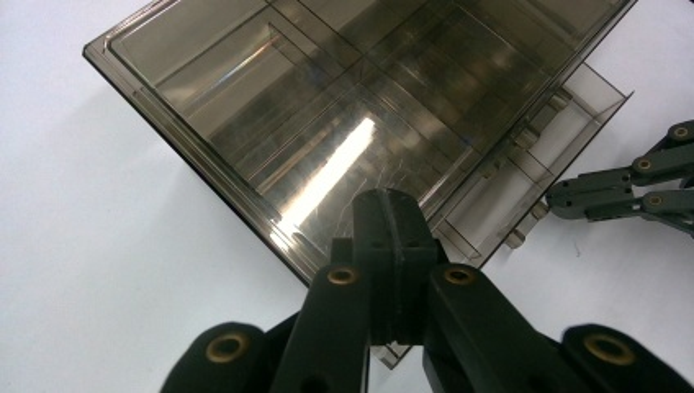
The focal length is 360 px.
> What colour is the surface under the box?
White or very pale grey
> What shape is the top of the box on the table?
The top of the box looks rectangular.
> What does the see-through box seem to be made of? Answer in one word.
Plastic
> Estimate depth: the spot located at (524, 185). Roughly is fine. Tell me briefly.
Around 235 mm.
